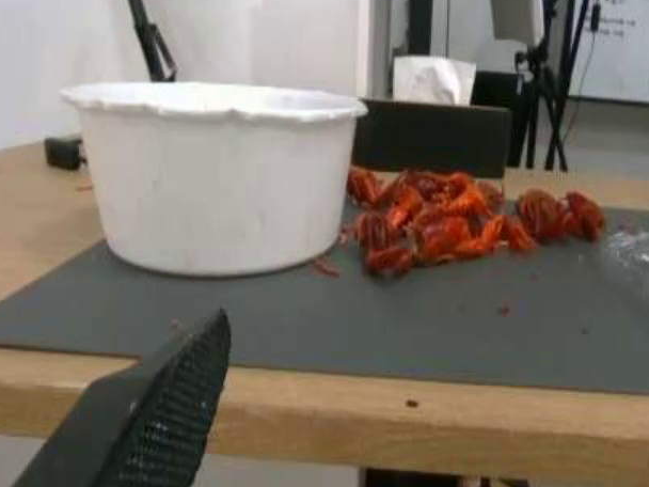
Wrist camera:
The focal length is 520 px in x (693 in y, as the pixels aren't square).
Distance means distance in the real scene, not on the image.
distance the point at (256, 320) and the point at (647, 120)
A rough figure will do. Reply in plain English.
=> Between the point at (256, 320) and the point at (647, 120), the distance is 117 inches.
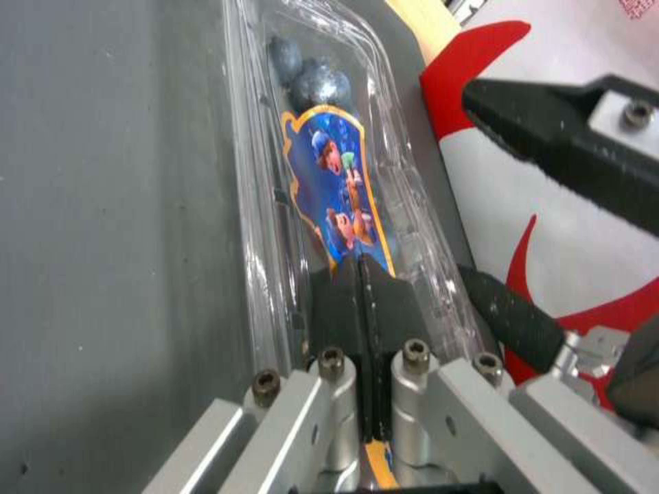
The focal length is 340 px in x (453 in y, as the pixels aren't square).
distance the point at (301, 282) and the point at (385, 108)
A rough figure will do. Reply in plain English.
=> Between the point at (301, 282) and the point at (385, 108), the distance is 6 inches.
